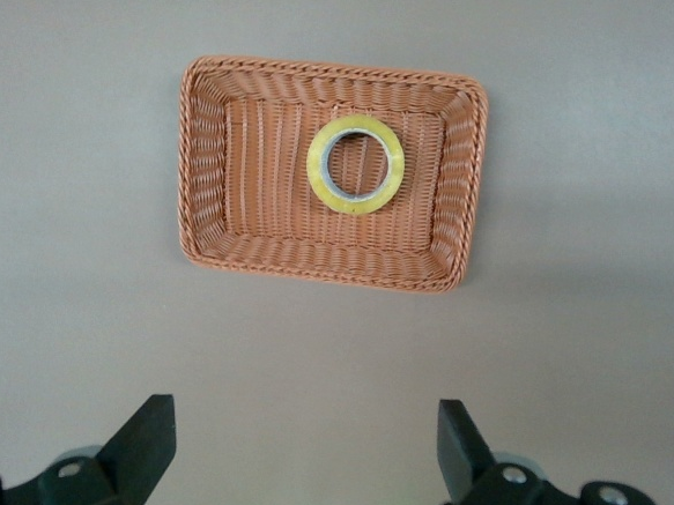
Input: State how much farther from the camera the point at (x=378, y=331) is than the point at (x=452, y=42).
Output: 8.0 centimetres
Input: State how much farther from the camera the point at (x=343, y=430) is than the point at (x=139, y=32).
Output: 8.6 centimetres
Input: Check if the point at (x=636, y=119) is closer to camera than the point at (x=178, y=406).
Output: yep
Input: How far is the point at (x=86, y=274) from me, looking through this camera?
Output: 63.2 centimetres
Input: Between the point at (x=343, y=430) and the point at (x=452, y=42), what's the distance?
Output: 53.6 centimetres
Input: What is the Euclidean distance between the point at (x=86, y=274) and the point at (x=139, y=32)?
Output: 33.4 centimetres
